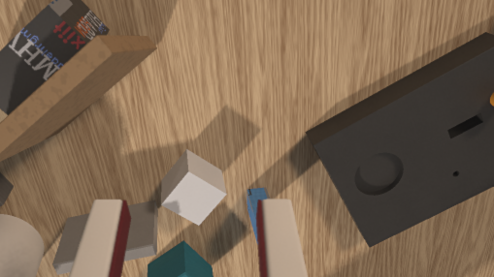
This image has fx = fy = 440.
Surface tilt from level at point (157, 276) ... 90°
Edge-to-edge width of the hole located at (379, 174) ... 3.6 cm
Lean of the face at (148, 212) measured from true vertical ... 0°
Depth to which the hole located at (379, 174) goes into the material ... 0.5 cm
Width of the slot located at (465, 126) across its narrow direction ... 0.8 cm
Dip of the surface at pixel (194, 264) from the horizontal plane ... 90°
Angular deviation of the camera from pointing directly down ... 28°
